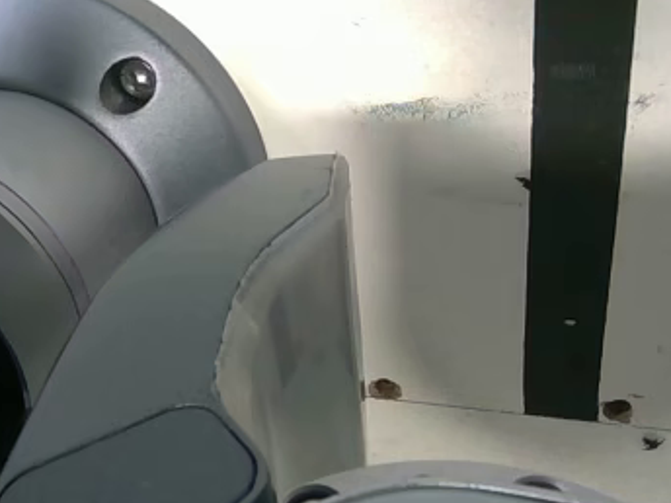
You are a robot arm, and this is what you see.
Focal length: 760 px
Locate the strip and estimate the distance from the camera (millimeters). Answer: 582,114, 164 mm
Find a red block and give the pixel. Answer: not visible
